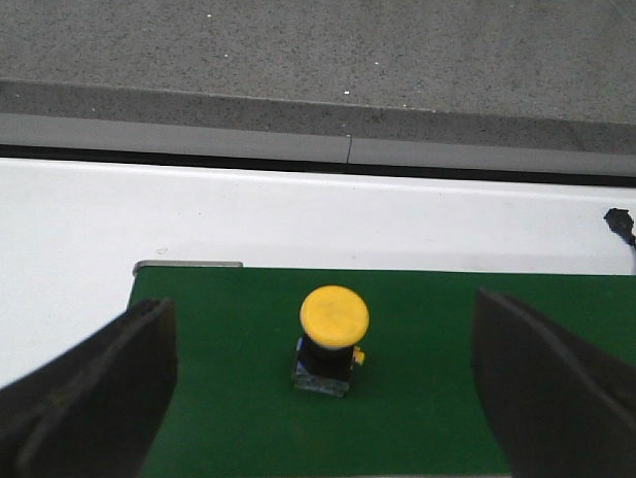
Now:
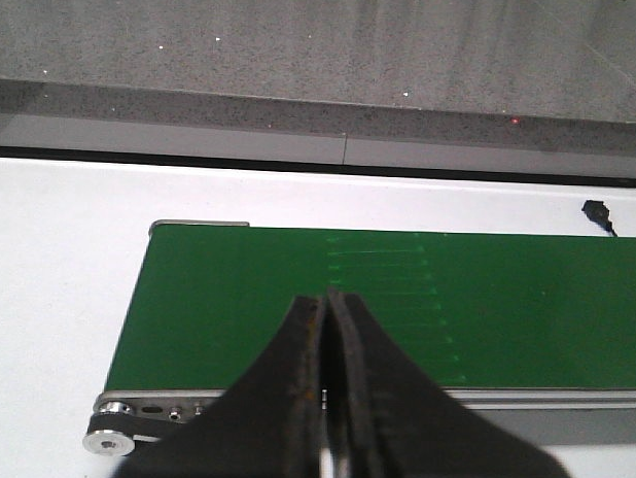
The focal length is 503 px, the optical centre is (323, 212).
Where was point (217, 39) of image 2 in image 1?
[208, 16]
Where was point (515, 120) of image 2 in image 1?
[539, 123]
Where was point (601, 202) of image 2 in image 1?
[626, 211]
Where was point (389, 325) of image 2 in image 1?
[392, 397]
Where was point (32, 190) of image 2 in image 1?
[10, 199]
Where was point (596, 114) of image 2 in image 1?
[630, 116]
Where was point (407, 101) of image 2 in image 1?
[419, 101]
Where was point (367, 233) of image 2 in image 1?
[371, 274]
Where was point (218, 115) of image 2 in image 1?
[210, 116]
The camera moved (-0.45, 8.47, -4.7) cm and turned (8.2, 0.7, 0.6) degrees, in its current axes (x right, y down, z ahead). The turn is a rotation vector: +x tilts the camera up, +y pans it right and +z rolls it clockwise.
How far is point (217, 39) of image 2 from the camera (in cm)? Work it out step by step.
Match in image 1: (208, 16)
Lens distortion: small
Without the rotation = (208, 16) rotated by (-8.2, -0.7, -0.6) degrees = (205, 96)
Disparity in y = 96 - 39 = 57 px
Pixels from centre = 96 - 212 = -116 px
Depth = (focal length × move down - pixels from centre × move ahead) / disparity = (503 × 8.47 - (-116) × (-4.7)) / 57 = (4260.41 - 545.2) / 57 = 3715.21 / 57 = 65.2 cm
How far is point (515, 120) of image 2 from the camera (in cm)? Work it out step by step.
Match in image 1: (539, 123)
Lens distortion: small
Without the rotation = (539, 123) rotated by (-8.2, -0.7, -0.6) degrees = (528, 194)
Disparity in y = 194 - 120 = 74 px
Pixels from centre = 194 - 212 = -18 px
Depth = (focal length × move down - pixels from centre × move ahead) / disparity = (503 × 8.47 - (-18) × (-4.7)) / 74 = (4260.41 - 84.6) / 74 = 4175.81 / 74 = 56.4 cm
